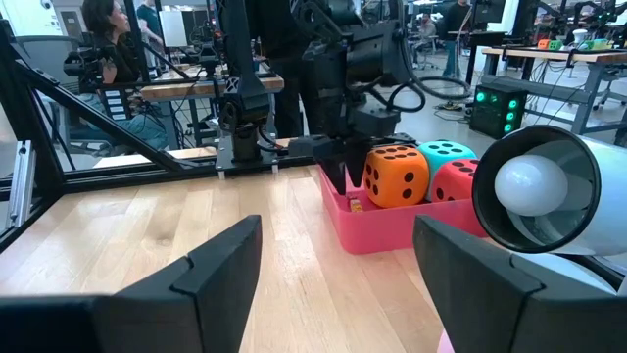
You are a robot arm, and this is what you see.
Is the straight-line distance between the gripper's fingertips and the pink tray @ (392, 225) at most 23in? Reply YES or NO.
YES.

On which side of the gripper's jaws does the orange die @ (396, 176) appear in the photo, left or right?
right

Assuming the camera doesn't move, which way should the green die @ (445, 152) be pushed sideways so it sits in the horizontal centre of the image?
left

